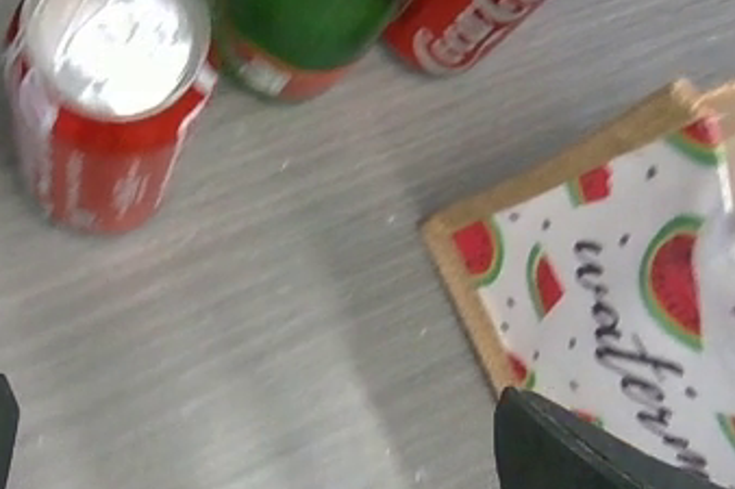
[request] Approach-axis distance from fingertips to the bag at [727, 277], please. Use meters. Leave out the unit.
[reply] 0.085
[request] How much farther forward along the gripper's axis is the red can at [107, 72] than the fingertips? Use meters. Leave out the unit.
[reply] 0.126
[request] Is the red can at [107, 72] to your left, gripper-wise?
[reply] yes
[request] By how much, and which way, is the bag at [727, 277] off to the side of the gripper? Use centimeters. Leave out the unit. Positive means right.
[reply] +13.9
